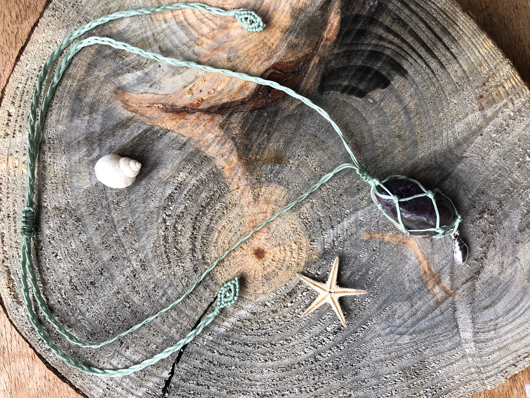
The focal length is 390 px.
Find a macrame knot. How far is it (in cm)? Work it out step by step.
Location: (228, 293)
Opposite edges: (219, 308), (238, 277)
Apparent span = sqrt((238 - 219)^2 + (308 - 277)^2) = 36 px
Physical span ≈ 1.4 cm
Distance from the camera = focal length * physical span / apparent span = 390 * 1.4 / 36 = 15.2 cm
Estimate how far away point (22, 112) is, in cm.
15.0
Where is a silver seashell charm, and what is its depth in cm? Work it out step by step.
Location: (459, 248)
Opposite edges: (455, 231), (463, 263)
Apparent span = sqrt((463 - 455)^2 + (263 - 231)^2) = 33 px
Physical span ≈ 1.2 cm
Distance from the camera = focal length * physical span / apparent span = 390 * 1.2 / 33 = 14.2 cm
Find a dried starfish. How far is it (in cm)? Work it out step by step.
Location: (329, 292)
Opposite edges: (298, 274), (363, 294)
Apparent span = sqrt((363 - 298)^2 + (294 - 274)^2) = 68 px
Physical span ≈ 2.6 cm
Distance from the camera = focal length * physical span / apparent span = 390 * 2.6 / 68 = 14.9 cm
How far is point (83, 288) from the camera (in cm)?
15.1
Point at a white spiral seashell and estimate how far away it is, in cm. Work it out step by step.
Location: (116, 170)
Opposite edges: (94, 169), (139, 171)
Apparent span = sqrt((139 - 94)^2 + (171 - 169)^2) = 45 px
Physical span ≈ 1.7 cm
Distance from the camera = focal length * physical span / apparent span = 390 * 1.7 / 45 = 14.7 cm
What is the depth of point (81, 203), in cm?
15.1
